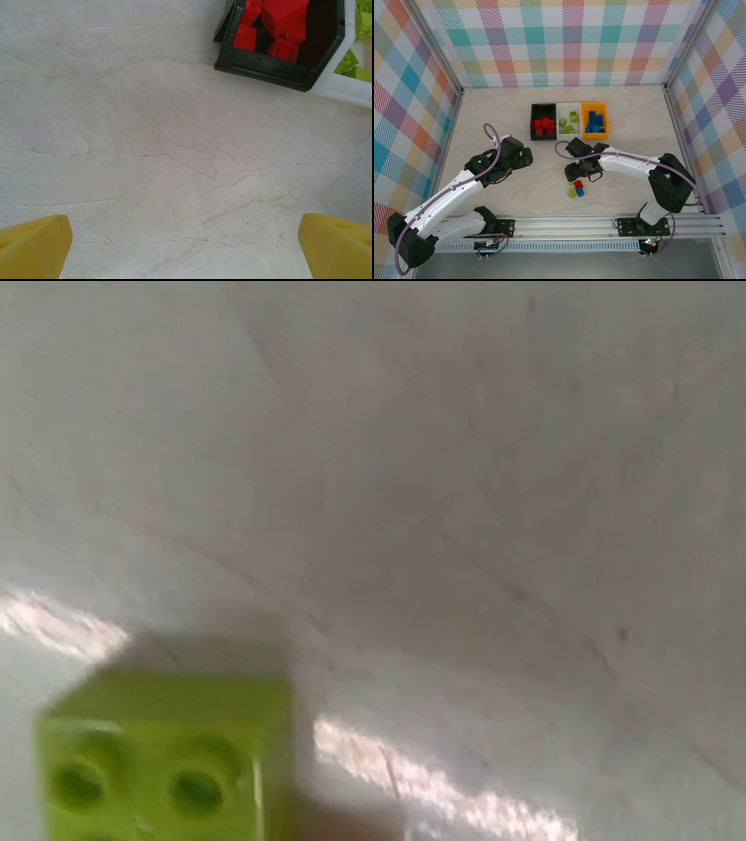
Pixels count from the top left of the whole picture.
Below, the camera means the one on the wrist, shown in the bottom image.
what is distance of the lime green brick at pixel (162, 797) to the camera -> 11.7 centimeters.
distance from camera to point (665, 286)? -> 11.6 centimeters.
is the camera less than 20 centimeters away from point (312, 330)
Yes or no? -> Yes.
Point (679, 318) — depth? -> 11.7 centimeters.
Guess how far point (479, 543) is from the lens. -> 12.7 centimeters.
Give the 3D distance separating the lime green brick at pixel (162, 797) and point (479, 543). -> 5.5 centimeters.
